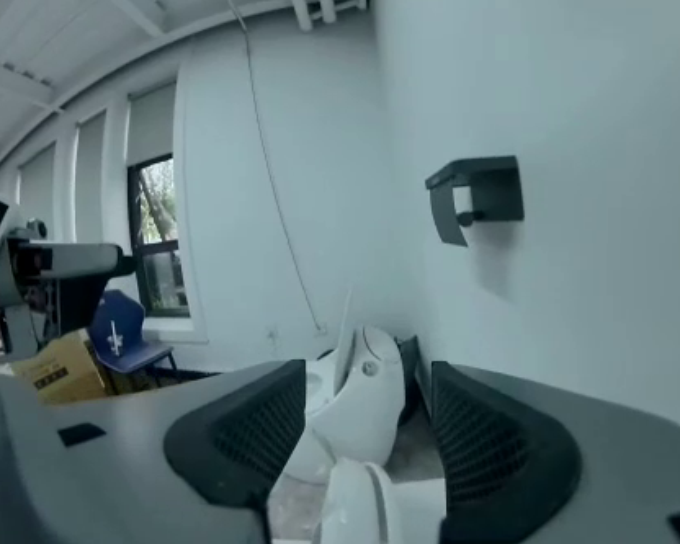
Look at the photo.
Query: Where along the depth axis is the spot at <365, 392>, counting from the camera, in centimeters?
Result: 75.9cm, roughly.
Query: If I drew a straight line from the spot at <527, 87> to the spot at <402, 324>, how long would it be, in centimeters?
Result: Close to 144.9cm.
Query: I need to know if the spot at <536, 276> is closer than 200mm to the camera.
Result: No.
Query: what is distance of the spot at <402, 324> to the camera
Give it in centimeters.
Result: That's 154.1cm.
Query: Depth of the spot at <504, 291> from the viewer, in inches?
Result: Its depth is about 15.5in.
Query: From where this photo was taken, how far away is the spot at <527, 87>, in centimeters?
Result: 22.3cm.
